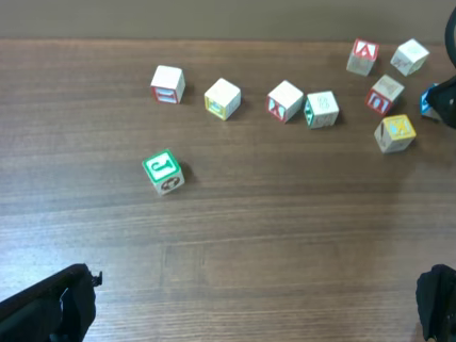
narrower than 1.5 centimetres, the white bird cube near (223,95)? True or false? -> false
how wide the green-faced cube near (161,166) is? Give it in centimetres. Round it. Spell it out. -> three centimetres
